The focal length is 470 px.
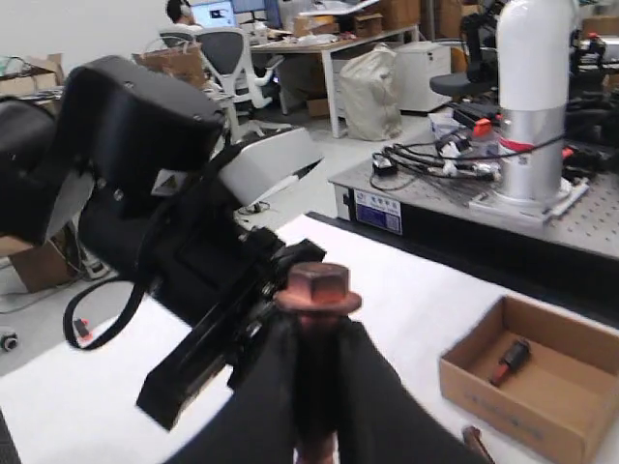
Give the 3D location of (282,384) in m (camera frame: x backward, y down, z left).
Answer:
(-0.081, 0.030, 0.005)

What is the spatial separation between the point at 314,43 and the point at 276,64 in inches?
16.23

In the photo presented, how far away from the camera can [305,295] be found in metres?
0.10

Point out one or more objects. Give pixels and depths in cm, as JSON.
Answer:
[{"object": "cardboard box", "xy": [485, 406], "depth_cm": 47.4}, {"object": "rusty bolt", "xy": [317, 288], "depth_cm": 10.1}]

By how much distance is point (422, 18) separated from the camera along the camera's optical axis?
4.55 m

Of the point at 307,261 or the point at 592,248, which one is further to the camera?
the point at 592,248

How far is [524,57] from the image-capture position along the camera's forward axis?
0.67 meters

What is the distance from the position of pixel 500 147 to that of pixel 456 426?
459 millimetres

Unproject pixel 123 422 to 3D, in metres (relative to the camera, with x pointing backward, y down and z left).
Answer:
(-0.558, 0.250, 0.224)

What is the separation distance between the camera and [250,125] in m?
4.29

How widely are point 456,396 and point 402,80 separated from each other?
3.87 metres

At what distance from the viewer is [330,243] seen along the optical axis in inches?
33.66

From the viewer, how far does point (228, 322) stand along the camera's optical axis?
25.4 centimetres

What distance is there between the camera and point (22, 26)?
348.8 centimetres

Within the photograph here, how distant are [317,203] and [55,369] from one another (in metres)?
2.20

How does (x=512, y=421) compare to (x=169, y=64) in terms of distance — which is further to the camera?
(x=169, y=64)

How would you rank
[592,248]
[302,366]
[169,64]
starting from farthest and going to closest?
[169,64]
[592,248]
[302,366]

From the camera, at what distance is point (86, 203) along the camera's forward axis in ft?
0.91
